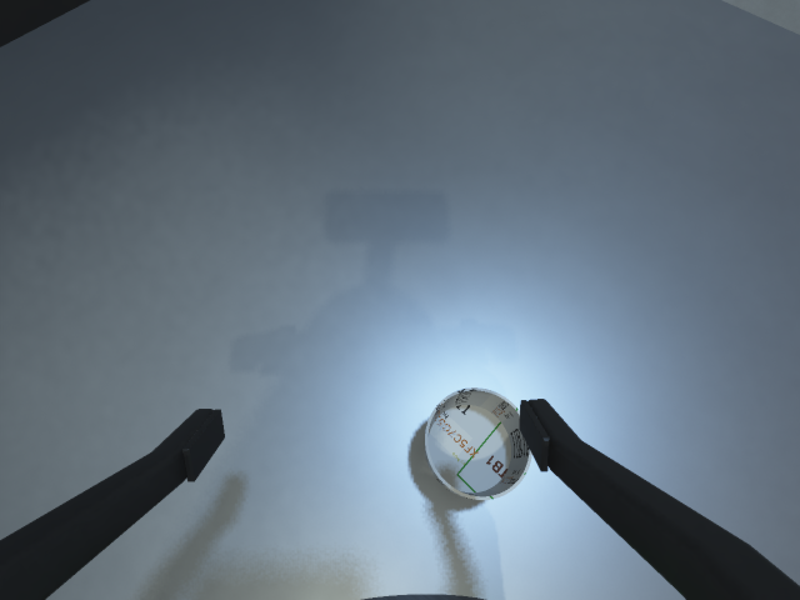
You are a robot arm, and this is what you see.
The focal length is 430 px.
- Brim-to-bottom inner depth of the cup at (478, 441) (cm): 2.6 cm
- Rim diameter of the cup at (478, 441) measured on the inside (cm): 4.4 cm
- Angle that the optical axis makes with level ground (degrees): 66°
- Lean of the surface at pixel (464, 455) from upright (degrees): 90°
